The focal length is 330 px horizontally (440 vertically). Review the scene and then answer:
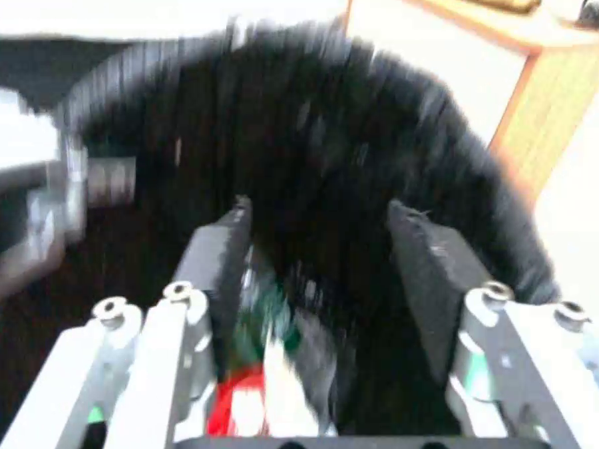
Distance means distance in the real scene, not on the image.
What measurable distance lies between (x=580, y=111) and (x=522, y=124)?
8.79 inches

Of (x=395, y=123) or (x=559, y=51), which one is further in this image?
(x=559, y=51)

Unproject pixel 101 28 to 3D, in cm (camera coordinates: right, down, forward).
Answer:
(-31.3, -23.2, 50.4)

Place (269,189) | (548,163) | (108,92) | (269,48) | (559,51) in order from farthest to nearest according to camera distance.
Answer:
1. (548,163)
2. (559,51)
3. (269,189)
4. (269,48)
5. (108,92)

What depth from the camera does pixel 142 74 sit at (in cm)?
15.4

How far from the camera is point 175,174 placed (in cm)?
18.5

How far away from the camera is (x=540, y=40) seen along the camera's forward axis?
0.44 meters

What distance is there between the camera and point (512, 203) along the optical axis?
0.471ft

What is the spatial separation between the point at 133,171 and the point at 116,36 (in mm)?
465

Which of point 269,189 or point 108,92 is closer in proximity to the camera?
point 108,92

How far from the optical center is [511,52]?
0.45m

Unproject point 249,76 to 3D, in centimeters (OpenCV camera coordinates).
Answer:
(-2.8, -6.2, 18.1)

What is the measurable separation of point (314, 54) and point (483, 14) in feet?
1.48

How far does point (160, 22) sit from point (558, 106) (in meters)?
0.68

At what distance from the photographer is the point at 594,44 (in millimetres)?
510

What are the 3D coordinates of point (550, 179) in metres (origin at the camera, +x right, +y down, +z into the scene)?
(0.551, -0.074, 0.712)

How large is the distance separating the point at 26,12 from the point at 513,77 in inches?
27.08

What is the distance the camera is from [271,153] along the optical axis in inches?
8.17

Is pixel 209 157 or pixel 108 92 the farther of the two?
pixel 209 157

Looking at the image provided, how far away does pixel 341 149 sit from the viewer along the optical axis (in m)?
0.20

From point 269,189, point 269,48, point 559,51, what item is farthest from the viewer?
point 559,51

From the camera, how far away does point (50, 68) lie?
0.50 m

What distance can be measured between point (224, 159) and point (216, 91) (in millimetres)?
33
